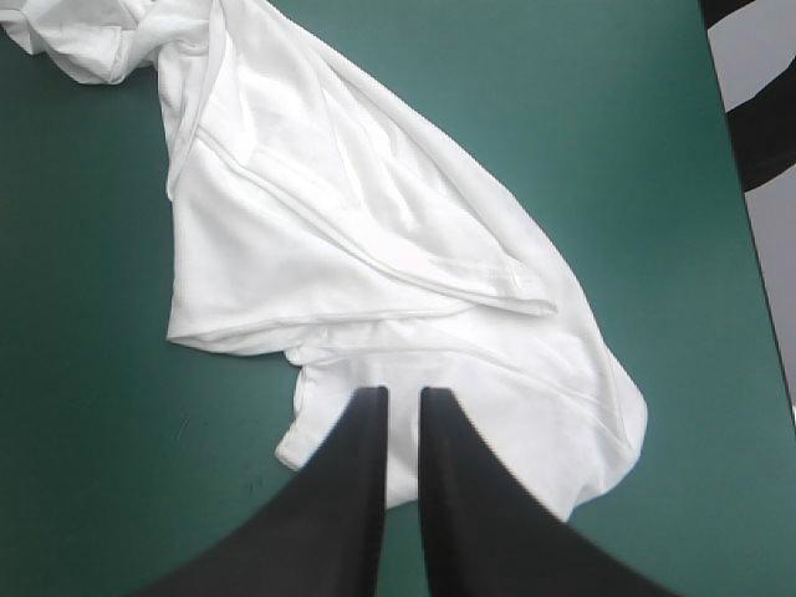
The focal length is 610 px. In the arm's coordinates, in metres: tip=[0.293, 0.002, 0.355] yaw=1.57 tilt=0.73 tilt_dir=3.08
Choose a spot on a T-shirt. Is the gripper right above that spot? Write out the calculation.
T-shirt: at (348, 224)
Where the gripper would land: (370, 480)
Gap right in the image: about -0.021 m
Gap up in the image: about 0.162 m
Image right, in the arm's axes = (cos(yaw), sin(yaw)) = (cos(1.57), sin(1.57)) = (0.001, 1.000)
Image up, in the arm's axes = (-sin(yaw), cos(yaw)) = (-1.000, 0.001)
Move = gap right * image right + gap up * image up = -0.021 * (0.001, 1.000) + 0.162 * (-1.000, 0.001) = (-0.162, -0.021) m
Goal = tip + move = (0.293, 0.002) + (-0.162, -0.021) = (0.131, -0.019) m
Distance to move = sqrt((-0.162)^2 + (-0.021)^2) = 0.163 m
Lined up (within 0.02 m)? 0.163 >= 0.02, so no
